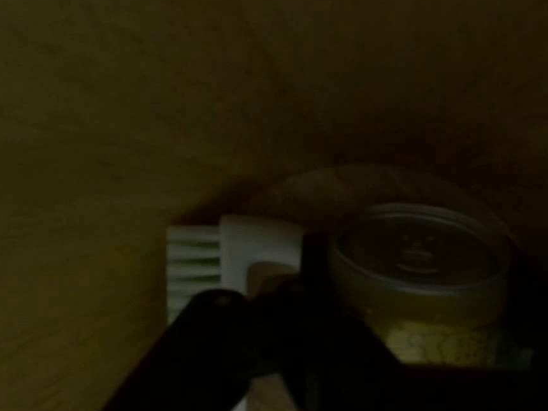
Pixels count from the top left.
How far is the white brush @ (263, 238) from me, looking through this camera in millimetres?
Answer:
153 mm
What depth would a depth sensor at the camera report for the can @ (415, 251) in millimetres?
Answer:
135 mm
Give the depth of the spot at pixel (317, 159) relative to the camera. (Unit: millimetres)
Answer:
167 mm
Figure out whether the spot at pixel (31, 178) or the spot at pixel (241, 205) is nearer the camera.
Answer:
the spot at pixel (31, 178)
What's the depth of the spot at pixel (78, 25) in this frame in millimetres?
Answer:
65 mm
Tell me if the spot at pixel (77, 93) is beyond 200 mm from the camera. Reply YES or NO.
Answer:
NO
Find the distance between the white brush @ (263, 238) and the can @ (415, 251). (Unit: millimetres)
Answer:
49 mm
